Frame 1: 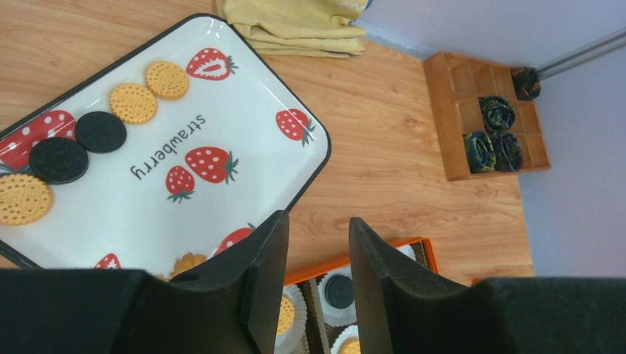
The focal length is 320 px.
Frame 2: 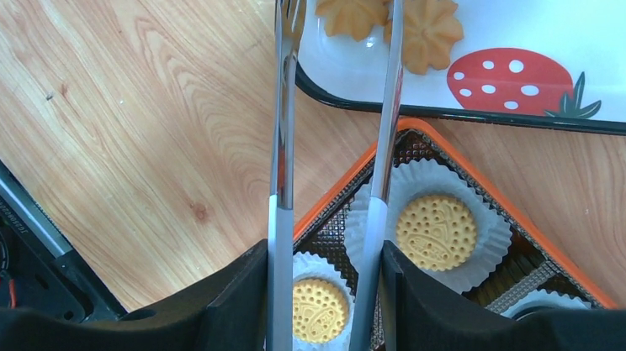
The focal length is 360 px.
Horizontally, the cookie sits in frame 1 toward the left.
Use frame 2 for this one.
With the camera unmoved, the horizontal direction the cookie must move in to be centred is left.
